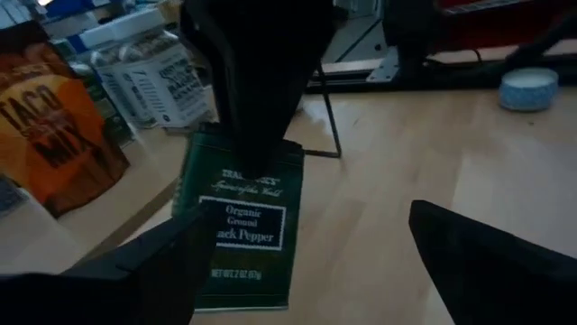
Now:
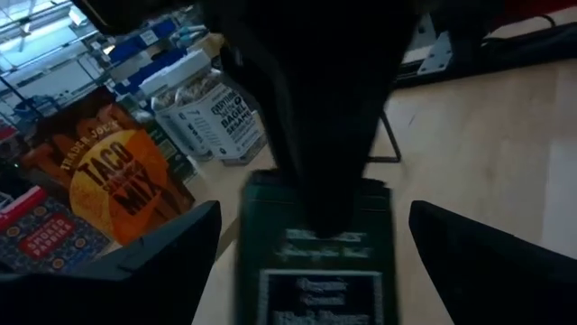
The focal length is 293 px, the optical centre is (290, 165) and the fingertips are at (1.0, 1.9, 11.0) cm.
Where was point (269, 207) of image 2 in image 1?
[210, 151]
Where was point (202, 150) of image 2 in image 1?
[144, 117]
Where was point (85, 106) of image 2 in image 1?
[9, 39]
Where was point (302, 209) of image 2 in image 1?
[235, 155]
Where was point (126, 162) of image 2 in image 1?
[54, 110]
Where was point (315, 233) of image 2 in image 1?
[242, 174]
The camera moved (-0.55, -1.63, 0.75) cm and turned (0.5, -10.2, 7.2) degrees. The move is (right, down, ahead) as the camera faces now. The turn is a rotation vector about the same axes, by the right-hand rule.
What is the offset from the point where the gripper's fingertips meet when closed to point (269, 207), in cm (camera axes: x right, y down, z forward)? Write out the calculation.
Match in image 1: (210, 151)
Lens distortion: small
Without the rotation = (210, 151) rotated by (-0.5, 10.2, -7.2) degrees = (263, 161)
Shift in y = 161 − 207 = -46 px
Pixels from centre = 161 − 165 = -4 px
Depth = (focal length × move down − pixels from centre × move ahead) ÷ shift = (293 × (-1.63) − (-4) × 0.75) ÷ (-46) = (-477.59 − (-3)) ÷ (-46) = -474.59 ÷ (-46) = 10.3 cm
Right of the camera = (x − centre x) × depth ÷ focal length = (269 − 290) × 10.3 ÷ 293 = -0.7 cm
Down from the camera = (y − centre y) × depth ÷ focal length = (207 − 165) × 10.3 ÷ 293 = 1.5 cm
Offset = (right, down, depth) − fingertips = (-0.7, 1.5, 10.3) − (1.0, 1.9, 11.0) = (-1.7, -0.4, -0.7) cm
If I closed now, would that point be between the fingertips? yes
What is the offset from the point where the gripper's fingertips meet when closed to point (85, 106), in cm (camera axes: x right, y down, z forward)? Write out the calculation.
Match in image 1: (9, 39)
Lens distortion: small
Without the rotation = (9, 39) rotated by (-0.5, 10.2, -7.2) degrees = (85, 87)
Shift in y = 87 − 106 = -19 px
Pixels from centre = 87 − 165 = -78 px
Depth = (focal length × move down − pixels from centre × move ahead) ÷ shift = (293 × (-1.63) − (-78) × 0.75) ÷ (-19) = (-477.59 − (-58.5)) ÷ (-19) = -419.09 ÷ (-19) = 22.1 cm
Right of the camera ≈ -15.7 cm
Down from the camera ≈ -4.5 cm
Offset = (right, down, depth) − fingertips = (-15.7, -4.5, 22.1) − (1.0, 1.9, 11.0) = (-16.7, -6.4, 11.1) cm
If I closed now, would that point be between the fingertips? no
